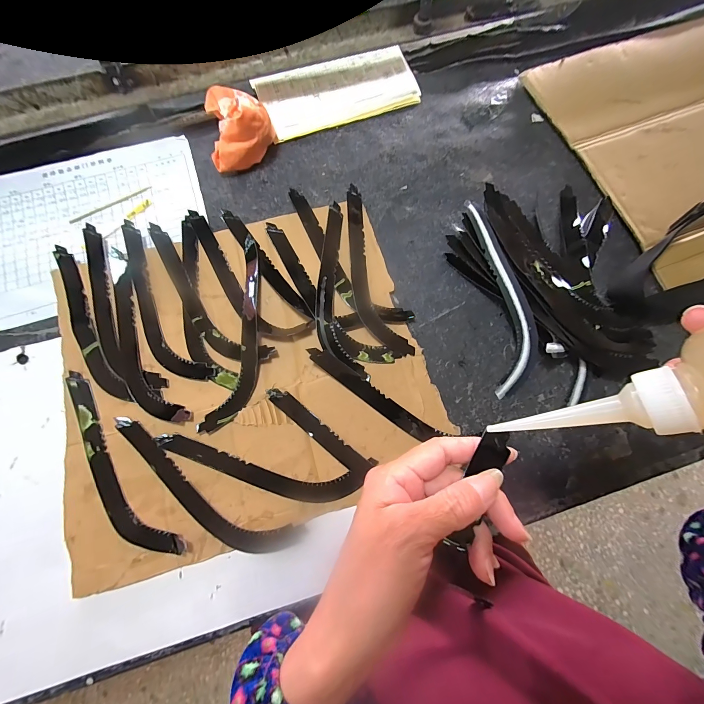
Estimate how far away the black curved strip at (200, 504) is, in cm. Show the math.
Opposite edges: (115, 427), (298, 542)
True size ≈ 20.8 cm
Size in the image = √((298 - 115)² + (542 - 427)²) = 216 px
Focal length ≈ 310 px
Depth = focal length · true size / size in the image = 310 · 20.8 / 216 = 29.9 cm
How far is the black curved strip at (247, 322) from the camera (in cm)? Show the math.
Opposite edges: (254, 241), (205, 433)
True size ≈ 21.5 cm
Size in the image = √((254 - 205)² + (433 - 241)²) = 198 px
Depth = focal length · true size / size in the image = 310 · 21.5 / 198 = 33.7 cm
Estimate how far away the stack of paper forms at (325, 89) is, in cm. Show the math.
Opposite edges: (266, 110), (410, 69)
True size ≈ 20.3 cm
Size in the image = √((410 - 266)² + (110 - 69)²) = 150 px
Depth = focal length · true size / size in the image = 310 · 20.3 / 150 = 42.0 cm
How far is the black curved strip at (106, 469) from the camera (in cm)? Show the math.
Opposite edges: (68, 374), (179, 556)
True size ≈ 20.9 cm
Size in the image = √((179 - 68)² + (556 - 374)²) = 213 px
Depth = focal length · true size / size in the image = 310 · 20.9 / 213 = 30.4 cm
